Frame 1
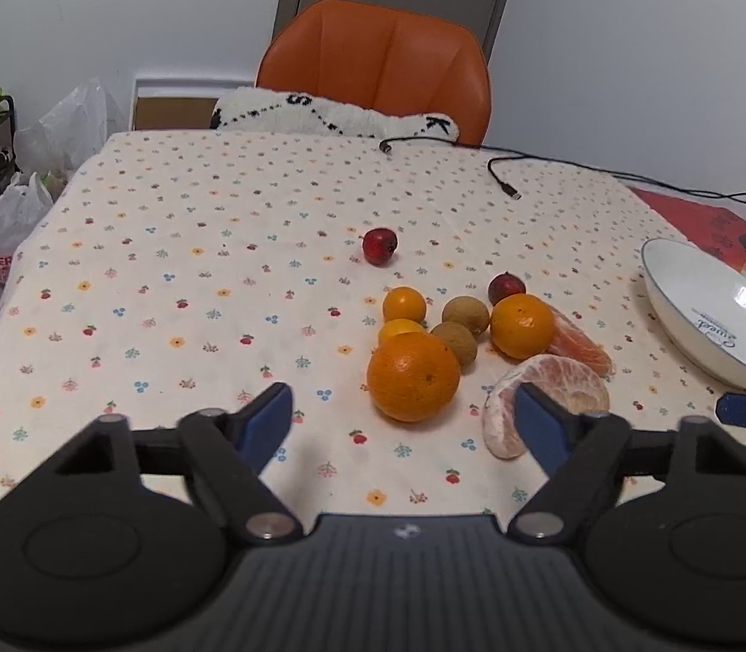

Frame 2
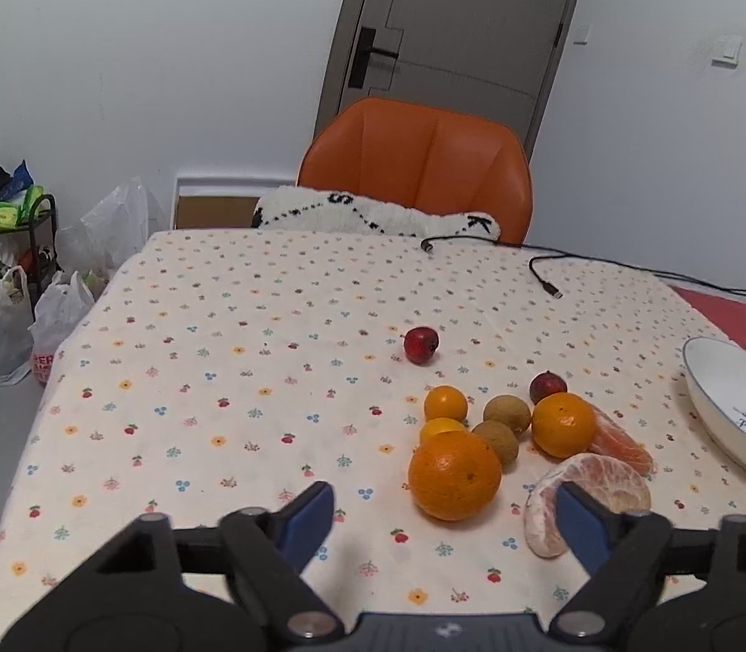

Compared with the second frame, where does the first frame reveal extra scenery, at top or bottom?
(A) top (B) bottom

B

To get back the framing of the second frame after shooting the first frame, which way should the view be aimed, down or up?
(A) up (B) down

A

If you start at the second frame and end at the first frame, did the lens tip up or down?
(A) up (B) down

B

